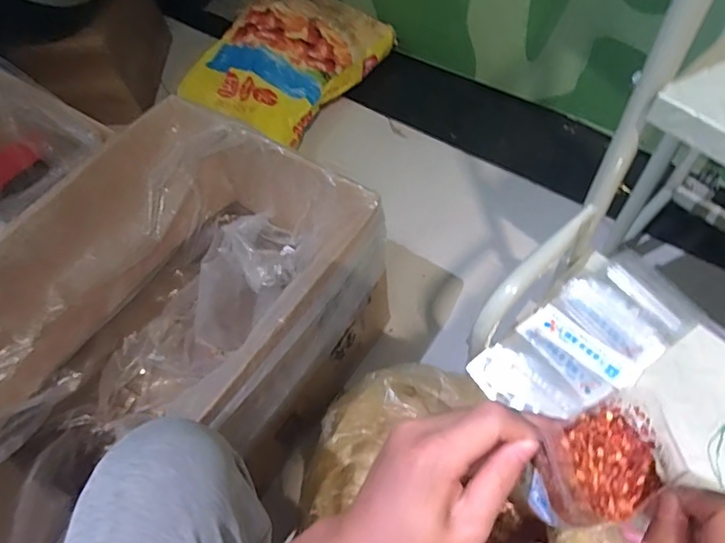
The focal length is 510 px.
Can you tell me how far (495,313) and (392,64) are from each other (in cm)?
87.2

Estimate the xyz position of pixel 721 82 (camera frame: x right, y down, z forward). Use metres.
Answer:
(0.296, -0.155, 0.415)

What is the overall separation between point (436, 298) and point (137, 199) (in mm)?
510

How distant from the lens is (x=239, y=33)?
46.58 inches

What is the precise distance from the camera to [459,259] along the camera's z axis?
970mm

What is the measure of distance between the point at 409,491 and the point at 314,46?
1070 mm

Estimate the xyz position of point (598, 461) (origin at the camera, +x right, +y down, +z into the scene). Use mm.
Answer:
(129, 104, 264)

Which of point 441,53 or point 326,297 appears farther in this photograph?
point 441,53

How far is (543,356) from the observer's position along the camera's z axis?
1.863ft

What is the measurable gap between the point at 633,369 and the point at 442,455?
0.39 metres

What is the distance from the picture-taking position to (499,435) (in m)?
0.26

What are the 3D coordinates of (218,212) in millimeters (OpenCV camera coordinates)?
(-222, -90, 822)

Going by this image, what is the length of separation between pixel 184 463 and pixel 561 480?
10.04 inches

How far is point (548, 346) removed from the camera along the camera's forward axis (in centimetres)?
57.3

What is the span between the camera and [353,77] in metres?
1.19

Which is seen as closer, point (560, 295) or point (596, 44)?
point (560, 295)

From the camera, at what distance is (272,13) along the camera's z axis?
117.7 cm

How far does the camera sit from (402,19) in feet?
3.91

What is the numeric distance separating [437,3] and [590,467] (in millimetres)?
1093

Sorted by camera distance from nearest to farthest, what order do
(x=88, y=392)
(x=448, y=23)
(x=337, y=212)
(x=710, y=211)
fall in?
(x=337, y=212), (x=88, y=392), (x=710, y=211), (x=448, y=23)

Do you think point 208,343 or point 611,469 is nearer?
point 611,469

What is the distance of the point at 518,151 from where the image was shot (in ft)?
3.66

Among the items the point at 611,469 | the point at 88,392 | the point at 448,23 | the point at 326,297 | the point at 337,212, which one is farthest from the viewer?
the point at 448,23
